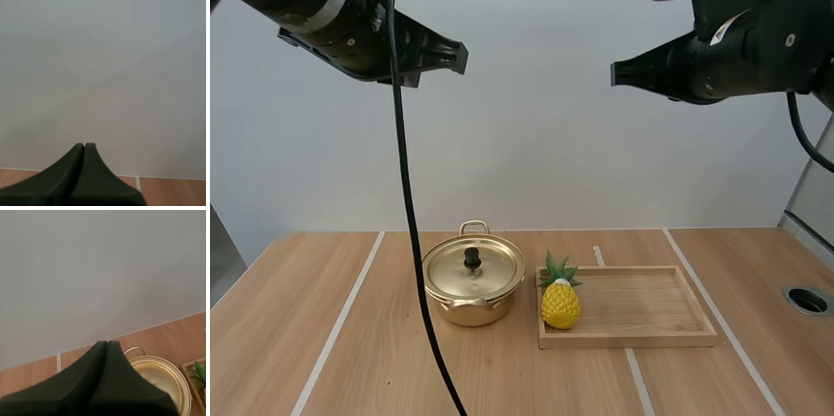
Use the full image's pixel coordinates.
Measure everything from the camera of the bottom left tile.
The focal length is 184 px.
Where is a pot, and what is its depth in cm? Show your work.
Pixel: (162, 378)
Endpoints: (142, 355), (191, 404)
Apparent span = √((191 - 142)² + (404 - 355)²) = 69 px
True span ≈ 14.3 cm
Distance from the camera = focal length · true span / apparent span = 184 · 14.3 / 69 = 38.1 cm
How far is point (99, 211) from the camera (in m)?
0.286
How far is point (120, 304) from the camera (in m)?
0.464
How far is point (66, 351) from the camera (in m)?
0.556
